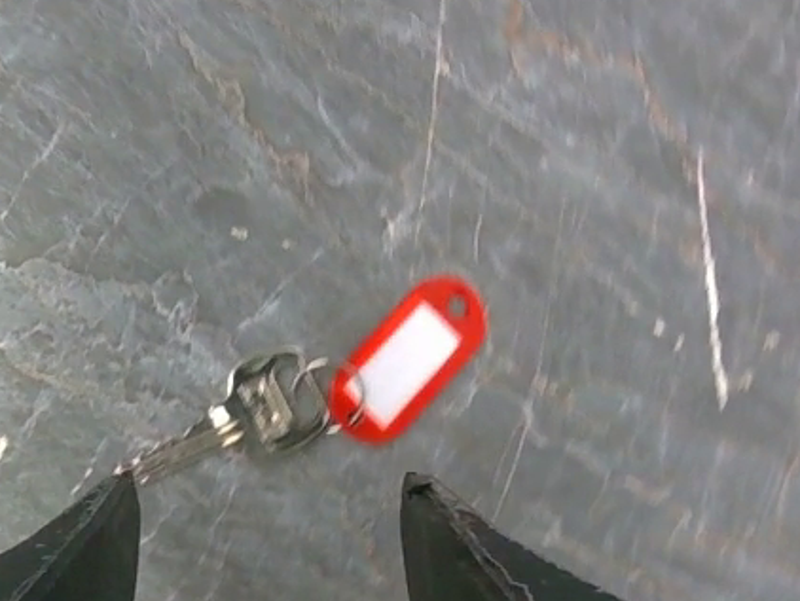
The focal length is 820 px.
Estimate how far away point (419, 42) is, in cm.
20.7
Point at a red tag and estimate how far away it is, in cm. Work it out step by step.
Pixel: (425, 340)
Edges: (344, 429), (473, 290)
Apparent size = √((473 - 344)² + (429 - 290)²) = 190 px
True size ≈ 4.9 cm
Depth = focal length × true size / apparent size = 820 × 4.9 / 190 = 21.1 cm
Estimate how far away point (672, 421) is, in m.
0.22
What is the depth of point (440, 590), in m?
0.12
